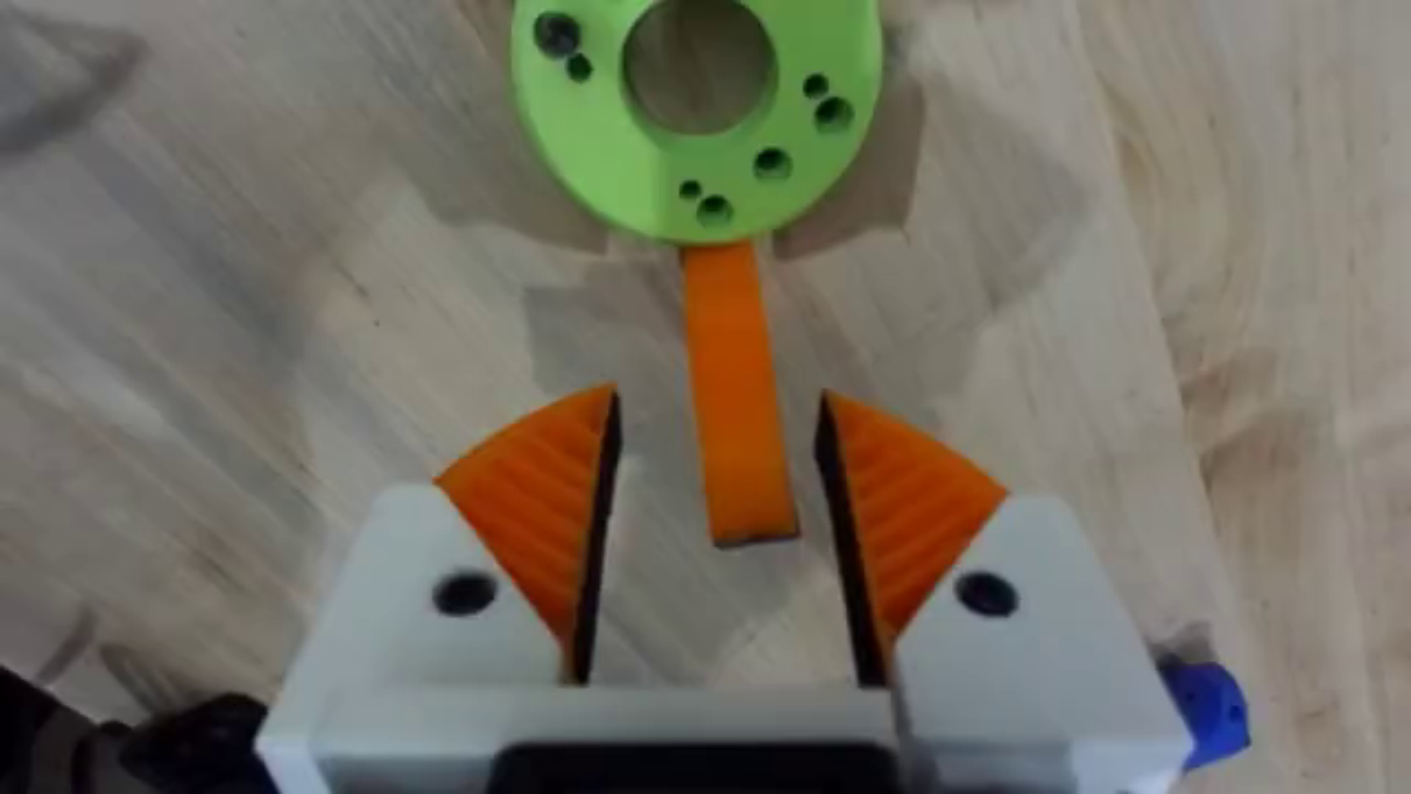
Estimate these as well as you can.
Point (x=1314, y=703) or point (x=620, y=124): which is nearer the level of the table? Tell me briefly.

The one that's lower is point (x=1314, y=703).

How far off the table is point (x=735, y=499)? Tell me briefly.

Measured up from the table, point (x=735, y=499) is at 86 millimetres.

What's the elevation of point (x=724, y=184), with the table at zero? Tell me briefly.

Measured up from the table, point (x=724, y=184) is at 20 millimetres.

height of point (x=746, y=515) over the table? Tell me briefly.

Relative to the table, the height of point (x=746, y=515) is 89 millimetres.

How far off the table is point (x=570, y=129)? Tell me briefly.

Measured up from the table, point (x=570, y=129) is at 20 millimetres.

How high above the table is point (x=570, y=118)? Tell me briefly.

Point (x=570, y=118) is 20 millimetres above the table.

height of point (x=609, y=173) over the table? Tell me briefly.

Relative to the table, the height of point (x=609, y=173) is 20 millimetres.

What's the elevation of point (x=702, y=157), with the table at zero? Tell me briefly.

Point (x=702, y=157) is 19 millimetres above the table.

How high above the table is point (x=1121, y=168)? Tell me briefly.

Measured up from the table, point (x=1121, y=168) is at 0 millimetres.

